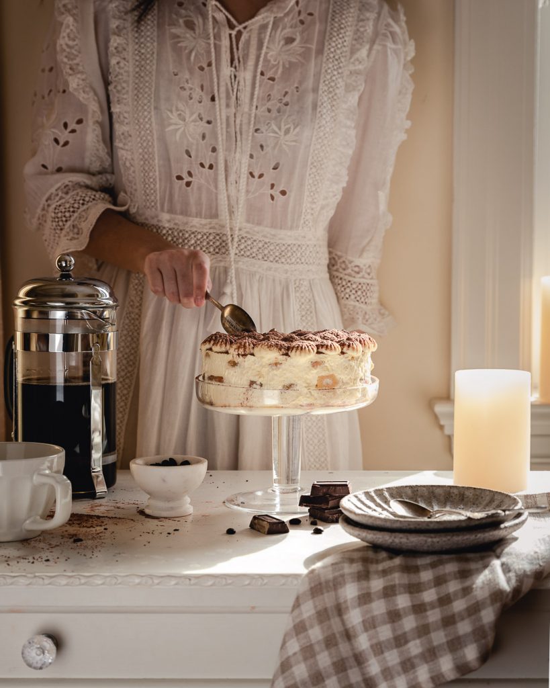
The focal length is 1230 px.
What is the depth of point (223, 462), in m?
1.675
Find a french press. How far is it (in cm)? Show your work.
Pixel: (68, 373)
Edge pixels: (58, 256), (83, 495)
Size in the image = sqrt((83 - 58)^2 + (495 - 256)^2) = 240 px
True size: about 26.6 cm
Depth = focal length * true size / size in the image = 1230 * 26.6 / 240 = 136.3 cm
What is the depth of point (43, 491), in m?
1.209
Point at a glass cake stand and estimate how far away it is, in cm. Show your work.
Pixel: (281, 431)
Edge pixels: (231, 506), (308, 390)
Size in the image = sqrt((308 - 231)^2 + (506 - 390)^2) = 139 px
True size: about 14.8 cm
Depth = focal length * true size / size in the image = 1230 * 14.8 / 139 = 131.0 cm
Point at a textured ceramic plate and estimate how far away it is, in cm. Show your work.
Pixel: (433, 537)
Edge pixels: (349, 534), (524, 523)
Size in the image = sqrt((524 - 349)^2 + (534 - 523)^2) = 175 px
True size: about 15.7 cm
Depth = focal length * true size / size in the image = 1230 * 15.7 / 175 = 110.3 cm
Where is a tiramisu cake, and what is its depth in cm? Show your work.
Pixel: (286, 365)
Edge pixels: (202, 369), (371, 361)
Size in the image = sqrt((371 - 202)^2 + (369 - 361)^2) = 169 px
True size: about 17.6 cm
Depth = focal length * true size / size in the image = 1230 * 17.6 / 169 = 128.1 cm
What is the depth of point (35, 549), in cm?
120.3
